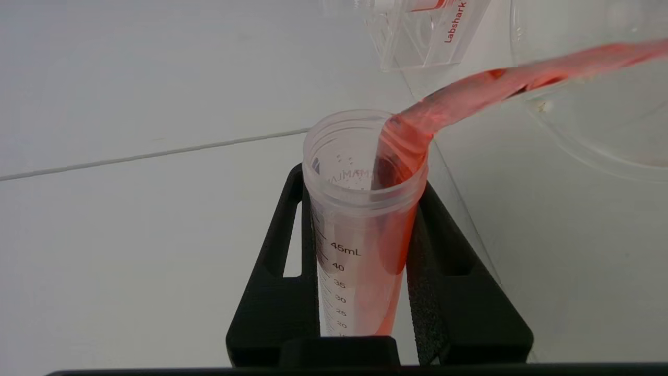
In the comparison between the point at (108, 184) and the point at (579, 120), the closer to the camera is the point at (579, 120).
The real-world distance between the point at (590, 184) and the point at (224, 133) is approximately 344 millimeters.
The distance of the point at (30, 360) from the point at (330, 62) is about 434 millimeters.
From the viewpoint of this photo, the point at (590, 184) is 216 millimeters away.
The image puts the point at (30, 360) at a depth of 275 millimeters.
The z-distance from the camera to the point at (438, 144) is 402 millimeters.
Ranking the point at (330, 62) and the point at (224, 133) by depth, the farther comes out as the point at (330, 62).
